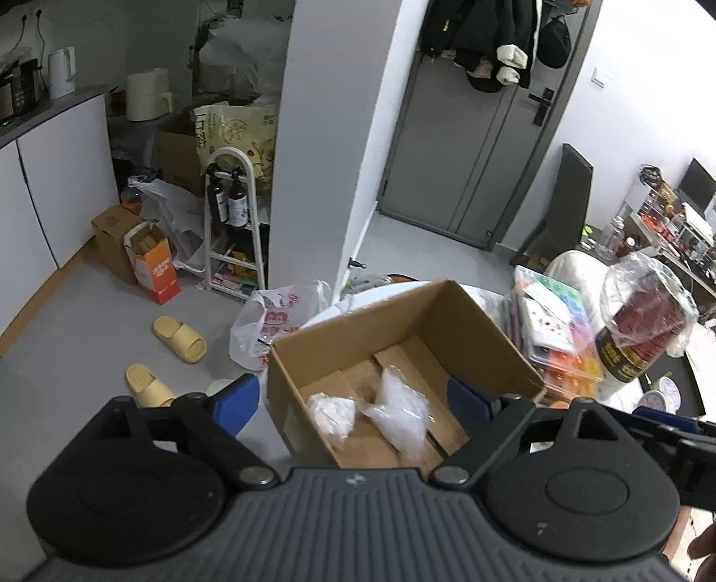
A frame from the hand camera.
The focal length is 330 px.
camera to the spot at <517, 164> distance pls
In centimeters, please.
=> 152.4
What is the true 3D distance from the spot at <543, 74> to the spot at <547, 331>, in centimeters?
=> 152.9
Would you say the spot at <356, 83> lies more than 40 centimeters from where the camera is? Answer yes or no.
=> yes
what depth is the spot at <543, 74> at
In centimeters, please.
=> 114.8
